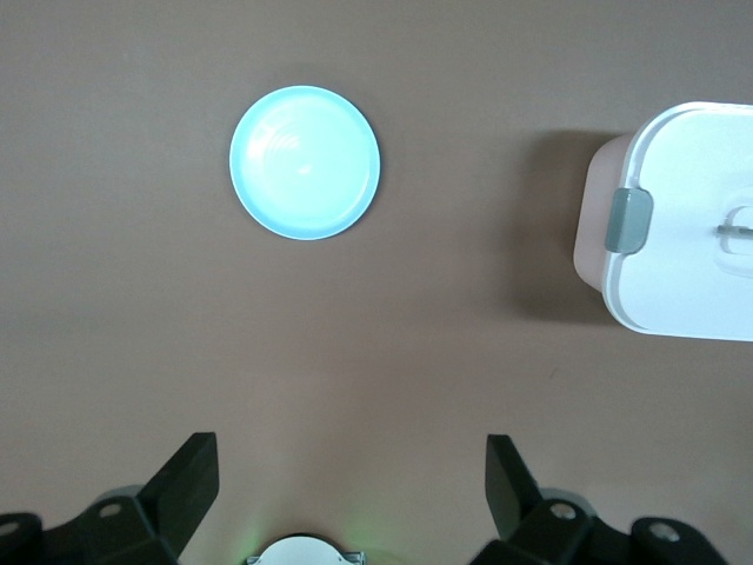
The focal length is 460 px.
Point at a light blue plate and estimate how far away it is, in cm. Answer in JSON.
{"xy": [304, 163], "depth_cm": 57.5}
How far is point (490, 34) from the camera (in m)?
0.551
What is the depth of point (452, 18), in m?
0.545
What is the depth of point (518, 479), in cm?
12.0
